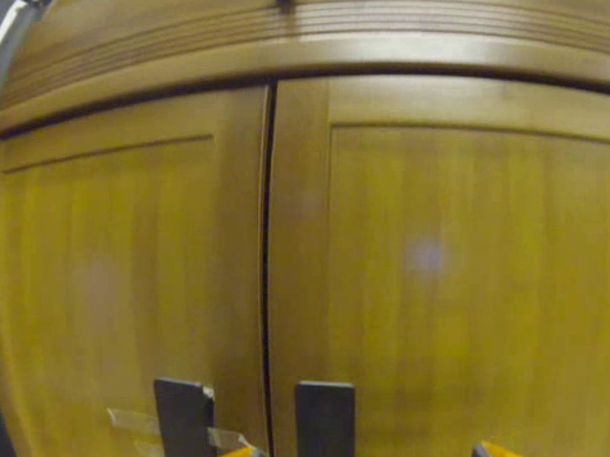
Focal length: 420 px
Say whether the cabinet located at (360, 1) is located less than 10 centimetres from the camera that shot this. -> no
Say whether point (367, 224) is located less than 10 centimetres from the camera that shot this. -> no
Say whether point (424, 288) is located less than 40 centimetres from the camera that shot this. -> yes
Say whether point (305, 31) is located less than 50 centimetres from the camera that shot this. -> yes
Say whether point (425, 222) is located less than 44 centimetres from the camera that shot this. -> yes
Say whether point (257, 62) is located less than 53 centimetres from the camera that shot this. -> yes
